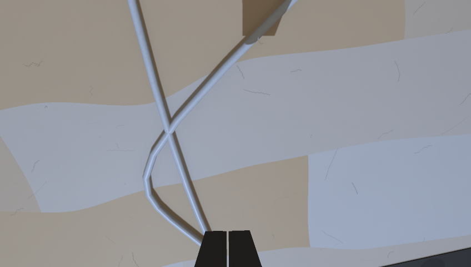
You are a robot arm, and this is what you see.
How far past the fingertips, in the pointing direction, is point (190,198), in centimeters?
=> 7.1 centimeters
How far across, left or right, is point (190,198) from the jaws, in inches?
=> left 0.8 inches
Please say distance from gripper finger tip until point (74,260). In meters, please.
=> 0.135 meters
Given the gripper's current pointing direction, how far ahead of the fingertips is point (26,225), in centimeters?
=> 7.5 centimeters
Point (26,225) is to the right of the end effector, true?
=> nope
